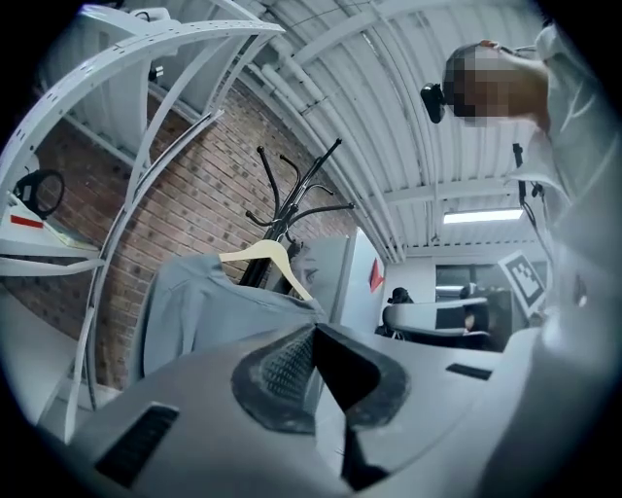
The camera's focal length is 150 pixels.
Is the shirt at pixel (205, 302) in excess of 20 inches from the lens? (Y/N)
N
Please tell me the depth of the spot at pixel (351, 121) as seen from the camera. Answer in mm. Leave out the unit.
1252
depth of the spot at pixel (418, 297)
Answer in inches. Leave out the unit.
107.6
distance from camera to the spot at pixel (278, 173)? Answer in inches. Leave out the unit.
42.8
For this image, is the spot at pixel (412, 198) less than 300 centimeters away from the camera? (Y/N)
Y
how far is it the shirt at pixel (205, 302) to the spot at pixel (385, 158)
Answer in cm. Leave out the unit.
211.1
